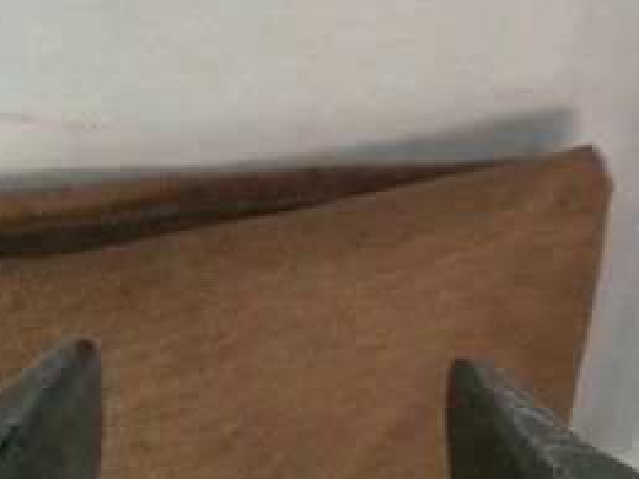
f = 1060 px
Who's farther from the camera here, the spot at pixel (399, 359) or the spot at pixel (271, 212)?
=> the spot at pixel (399, 359)
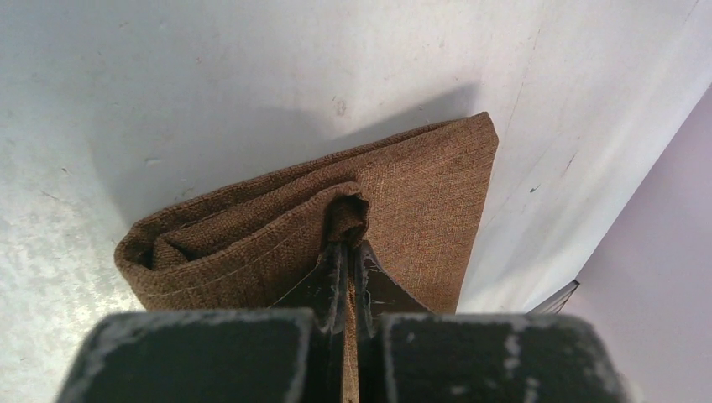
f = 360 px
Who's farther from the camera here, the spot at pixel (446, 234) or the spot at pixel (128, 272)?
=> the spot at pixel (446, 234)
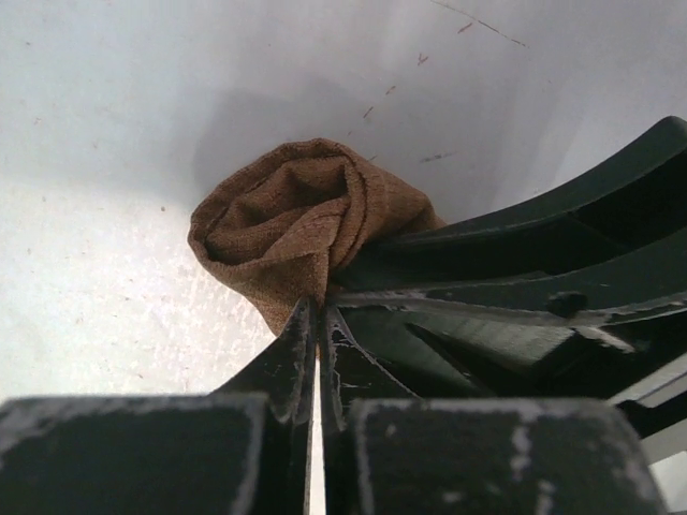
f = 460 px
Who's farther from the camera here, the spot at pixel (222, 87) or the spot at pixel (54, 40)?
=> the spot at pixel (222, 87)
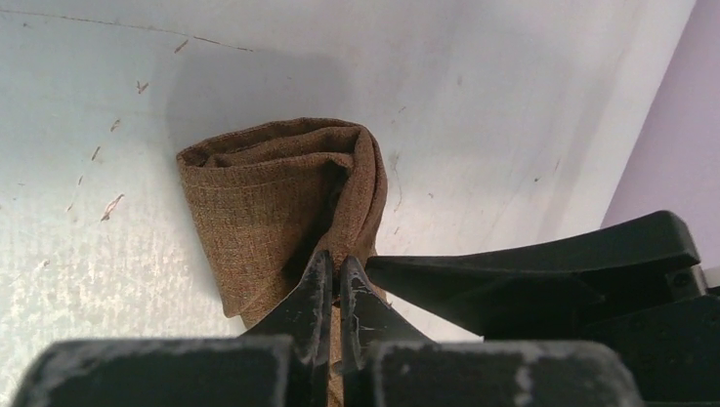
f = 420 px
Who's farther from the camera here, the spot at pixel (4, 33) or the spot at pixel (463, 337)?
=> the spot at pixel (463, 337)
